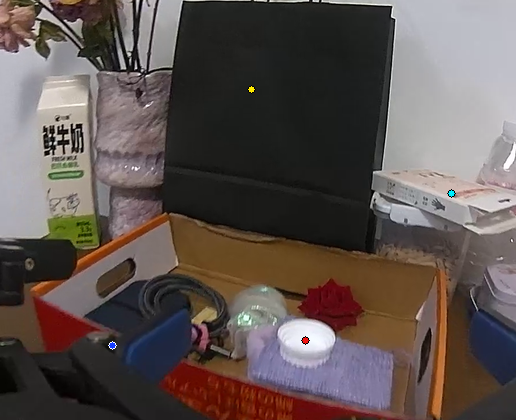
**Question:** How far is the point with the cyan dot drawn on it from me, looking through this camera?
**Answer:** 39.3 centimetres

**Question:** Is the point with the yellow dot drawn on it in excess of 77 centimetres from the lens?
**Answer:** No

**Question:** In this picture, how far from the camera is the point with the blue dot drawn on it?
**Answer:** 9.7 centimetres

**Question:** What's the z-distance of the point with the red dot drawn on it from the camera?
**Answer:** 29.2 centimetres

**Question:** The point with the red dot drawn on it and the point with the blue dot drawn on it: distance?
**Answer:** 21.5 centimetres

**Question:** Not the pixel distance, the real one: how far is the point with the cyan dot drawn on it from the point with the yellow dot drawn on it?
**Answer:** 23.8 centimetres

